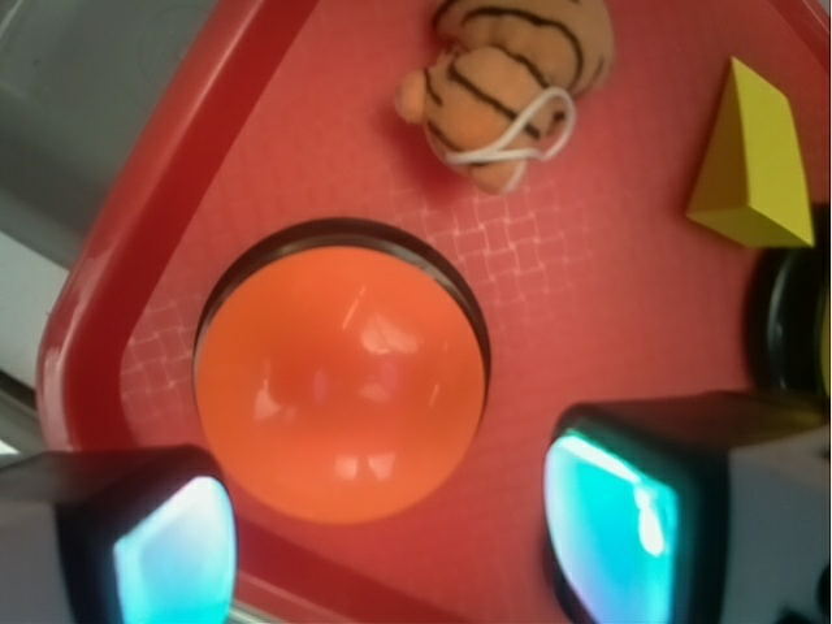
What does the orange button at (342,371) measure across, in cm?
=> 6.8 cm.
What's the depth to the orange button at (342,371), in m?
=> 0.099 m.
